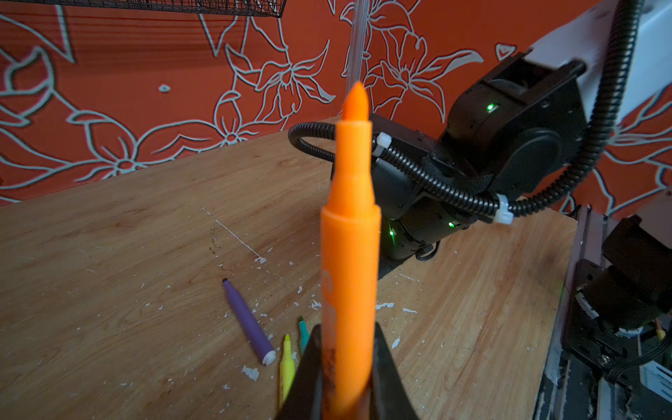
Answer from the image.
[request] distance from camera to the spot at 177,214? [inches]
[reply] 16.2
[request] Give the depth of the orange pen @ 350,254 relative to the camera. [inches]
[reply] 2.3
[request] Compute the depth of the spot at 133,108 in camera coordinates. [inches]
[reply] 18.0
